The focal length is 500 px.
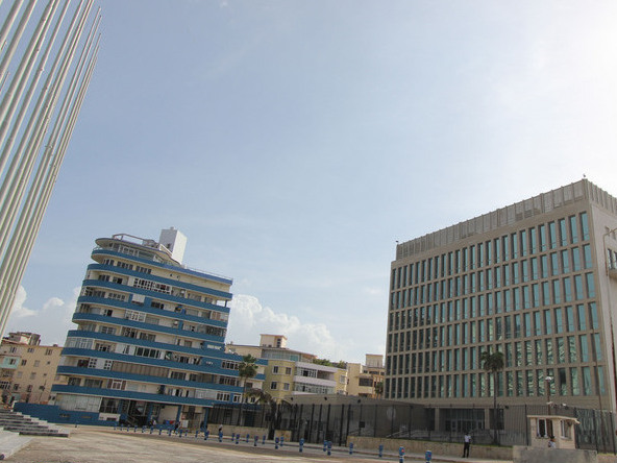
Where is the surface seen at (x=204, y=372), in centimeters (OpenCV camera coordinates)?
(-1502, 2060, 7512)

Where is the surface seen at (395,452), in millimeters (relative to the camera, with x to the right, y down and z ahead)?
(6749, 16906, 38774)

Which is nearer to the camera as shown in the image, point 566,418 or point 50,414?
point 566,418

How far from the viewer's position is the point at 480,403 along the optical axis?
206 feet

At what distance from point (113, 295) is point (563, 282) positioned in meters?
58.2

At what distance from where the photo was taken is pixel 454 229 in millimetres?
76139

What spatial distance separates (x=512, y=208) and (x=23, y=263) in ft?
191

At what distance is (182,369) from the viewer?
72.8 meters

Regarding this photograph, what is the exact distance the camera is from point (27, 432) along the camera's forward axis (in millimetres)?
27542

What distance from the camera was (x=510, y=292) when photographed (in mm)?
63955

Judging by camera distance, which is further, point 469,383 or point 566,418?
point 469,383

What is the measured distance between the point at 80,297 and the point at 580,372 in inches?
2450

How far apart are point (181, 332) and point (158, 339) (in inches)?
127

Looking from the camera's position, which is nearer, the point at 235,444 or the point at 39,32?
the point at 39,32

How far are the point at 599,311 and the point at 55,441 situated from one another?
172 feet

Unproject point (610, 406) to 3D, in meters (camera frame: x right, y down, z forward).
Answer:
(30.15, 17.42, 48.92)

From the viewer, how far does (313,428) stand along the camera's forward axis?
44.3 meters

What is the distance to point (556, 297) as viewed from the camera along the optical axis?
5843 cm

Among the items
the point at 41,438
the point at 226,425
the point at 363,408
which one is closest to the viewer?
the point at 41,438

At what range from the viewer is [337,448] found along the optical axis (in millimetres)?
38397

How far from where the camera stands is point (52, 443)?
2252 centimetres

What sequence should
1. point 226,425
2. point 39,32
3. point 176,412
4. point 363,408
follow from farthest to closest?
point 176,412
point 226,425
point 363,408
point 39,32

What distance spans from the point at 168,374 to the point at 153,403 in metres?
4.03
